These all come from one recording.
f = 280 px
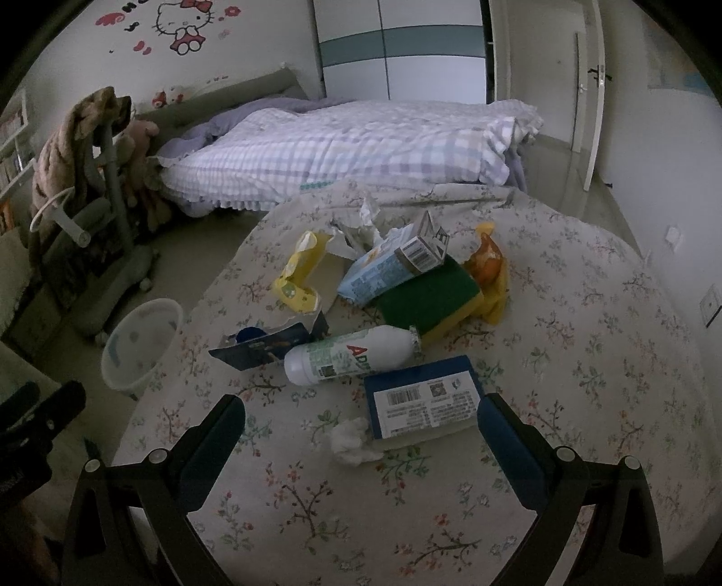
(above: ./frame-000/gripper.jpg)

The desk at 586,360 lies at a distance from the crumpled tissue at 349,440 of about 25.5 cm.
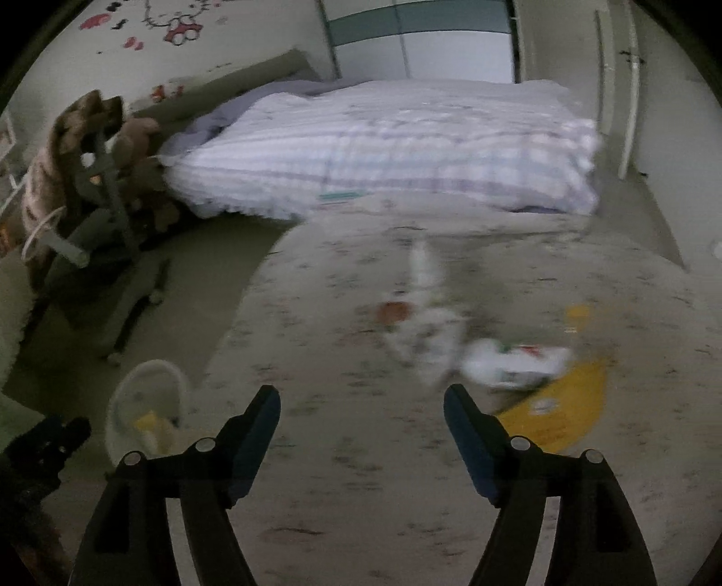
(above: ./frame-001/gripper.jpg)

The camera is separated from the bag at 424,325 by 23.0 cm.
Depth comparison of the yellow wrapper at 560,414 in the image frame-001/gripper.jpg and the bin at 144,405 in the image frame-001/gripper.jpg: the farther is the bin.
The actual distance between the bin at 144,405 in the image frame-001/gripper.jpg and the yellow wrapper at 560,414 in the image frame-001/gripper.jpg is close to 54.4 cm.
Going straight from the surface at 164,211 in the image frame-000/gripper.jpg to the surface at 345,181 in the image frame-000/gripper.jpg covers 136.8 cm.
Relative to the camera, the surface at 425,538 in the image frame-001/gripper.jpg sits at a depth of 15.1 cm.
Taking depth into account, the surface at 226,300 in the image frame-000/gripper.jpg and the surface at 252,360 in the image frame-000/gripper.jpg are 14.4 cm apart.
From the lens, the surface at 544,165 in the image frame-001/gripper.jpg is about 22.6 cm away.
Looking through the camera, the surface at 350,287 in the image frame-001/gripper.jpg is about 31.6 cm away.
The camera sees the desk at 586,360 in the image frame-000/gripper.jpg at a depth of 22.4 cm.
